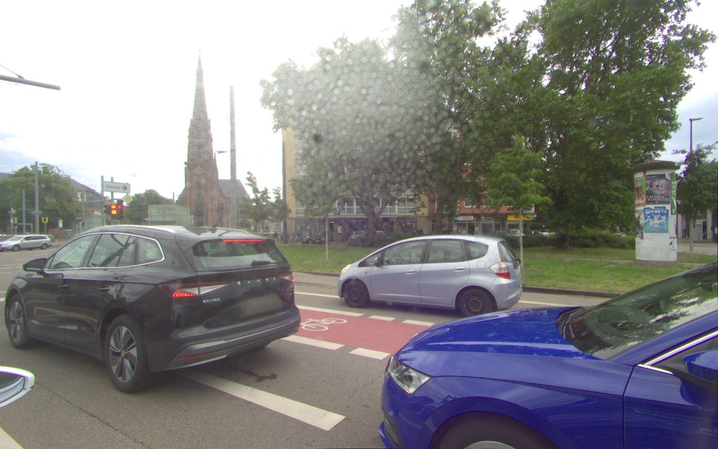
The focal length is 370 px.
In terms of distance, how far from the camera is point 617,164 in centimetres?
2525

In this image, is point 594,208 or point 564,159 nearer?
point 594,208

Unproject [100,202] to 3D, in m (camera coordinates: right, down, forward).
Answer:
(-33.53, -3.59, 47.45)

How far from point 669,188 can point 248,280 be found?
17.6 meters

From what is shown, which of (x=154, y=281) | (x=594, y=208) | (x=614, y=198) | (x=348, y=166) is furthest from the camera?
(x=348, y=166)

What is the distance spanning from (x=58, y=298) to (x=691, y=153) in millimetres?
26556

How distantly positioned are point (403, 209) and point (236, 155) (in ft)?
104

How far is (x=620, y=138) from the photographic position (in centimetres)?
2241

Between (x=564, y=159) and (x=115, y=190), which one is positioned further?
(x=564, y=159)

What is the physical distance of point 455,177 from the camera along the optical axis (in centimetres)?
2962

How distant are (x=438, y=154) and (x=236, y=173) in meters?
16.4

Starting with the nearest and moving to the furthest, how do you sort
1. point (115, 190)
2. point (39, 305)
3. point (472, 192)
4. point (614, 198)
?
1. point (39, 305)
2. point (115, 190)
3. point (614, 198)
4. point (472, 192)

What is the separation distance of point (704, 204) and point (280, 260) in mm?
23936

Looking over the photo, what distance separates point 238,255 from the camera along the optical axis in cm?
392

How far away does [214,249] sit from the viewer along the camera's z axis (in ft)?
12.2

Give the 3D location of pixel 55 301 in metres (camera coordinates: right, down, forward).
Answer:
(-3.58, 0.79, 4.33)

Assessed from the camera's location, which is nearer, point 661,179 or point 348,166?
point 661,179

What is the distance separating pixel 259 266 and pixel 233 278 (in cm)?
39

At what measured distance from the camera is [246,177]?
28.1 meters

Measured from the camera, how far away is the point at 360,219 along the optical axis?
5122cm

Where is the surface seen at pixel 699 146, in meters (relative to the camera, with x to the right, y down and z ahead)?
(18.15, -4.33, 19.57)

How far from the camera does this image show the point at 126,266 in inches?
146

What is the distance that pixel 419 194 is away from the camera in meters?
42.6
